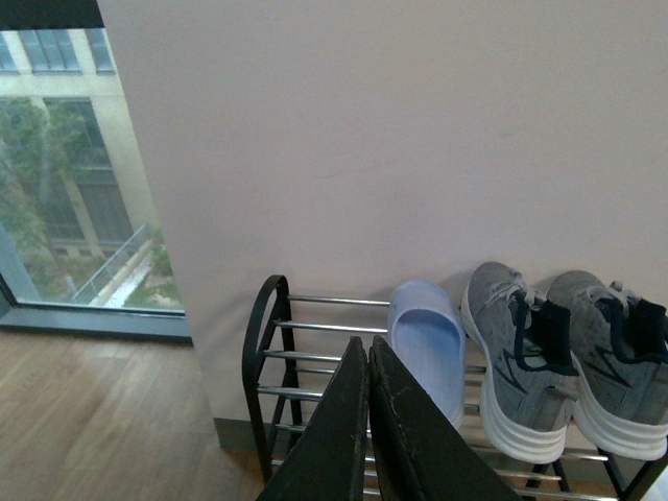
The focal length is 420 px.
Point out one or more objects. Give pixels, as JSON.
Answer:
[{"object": "shoe rack", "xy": [273, 346]}]

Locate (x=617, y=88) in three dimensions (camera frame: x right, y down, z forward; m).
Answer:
(0.325, -0.192, 0.472)

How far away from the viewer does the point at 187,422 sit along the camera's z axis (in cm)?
112.3

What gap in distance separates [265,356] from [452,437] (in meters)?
0.499

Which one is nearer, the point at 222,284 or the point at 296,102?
the point at 296,102

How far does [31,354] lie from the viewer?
4.547 ft

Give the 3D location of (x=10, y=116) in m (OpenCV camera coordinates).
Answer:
(-0.883, -0.380, 1.125)

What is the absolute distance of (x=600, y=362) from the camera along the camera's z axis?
1.417 feet

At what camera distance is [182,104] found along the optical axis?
1.768ft

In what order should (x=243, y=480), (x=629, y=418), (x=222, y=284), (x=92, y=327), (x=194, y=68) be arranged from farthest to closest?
1. (x=92, y=327)
2. (x=243, y=480)
3. (x=222, y=284)
4. (x=194, y=68)
5. (x=629, y=418)

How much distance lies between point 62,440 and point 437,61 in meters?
1.263

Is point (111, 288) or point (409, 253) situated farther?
point (111, 288)

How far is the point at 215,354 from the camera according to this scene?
0.792 m

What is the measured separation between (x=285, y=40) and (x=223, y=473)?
0.941m

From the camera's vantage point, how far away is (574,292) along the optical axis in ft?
1.780

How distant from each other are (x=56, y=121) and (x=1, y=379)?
0.827m

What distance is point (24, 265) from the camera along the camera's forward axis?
4.818 ft

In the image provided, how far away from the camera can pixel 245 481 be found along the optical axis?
0.961 meters
